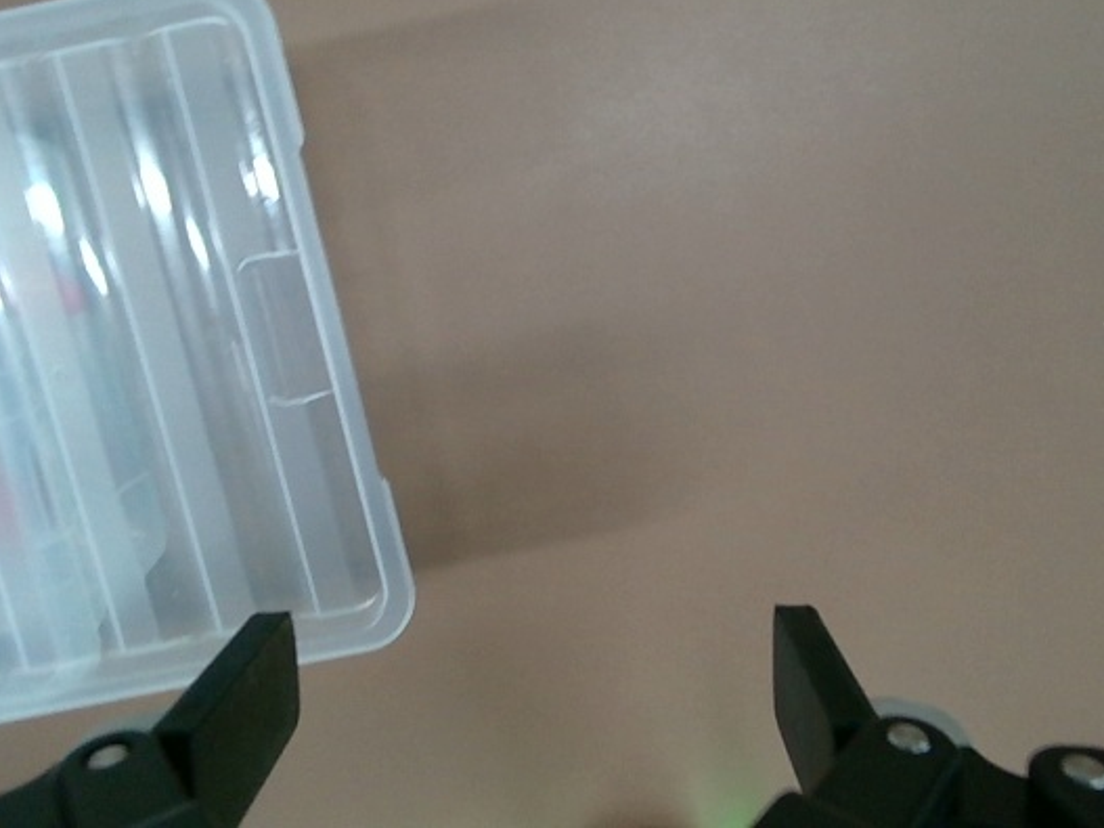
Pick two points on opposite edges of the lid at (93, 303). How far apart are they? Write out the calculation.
Physical size: about 38.9 cm
Endpoints: (35, 6), (169, 689)
Size in pixels = sqrt((169 - 35)^2 + (689 - 6)^2) = 696 px
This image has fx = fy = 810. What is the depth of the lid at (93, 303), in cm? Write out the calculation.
Distance from the camera = focal length * physical size / size in pixels = 810 * 38.9 / 696 = 45.3 cm
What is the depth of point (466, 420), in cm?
64.8
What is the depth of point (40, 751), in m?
0.655
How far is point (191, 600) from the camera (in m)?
0.492
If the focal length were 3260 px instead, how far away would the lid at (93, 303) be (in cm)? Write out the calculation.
Distance from the camera = focal length * physical size / size in pixels = 3260 * 38.9 / 696 = 182.2 cm
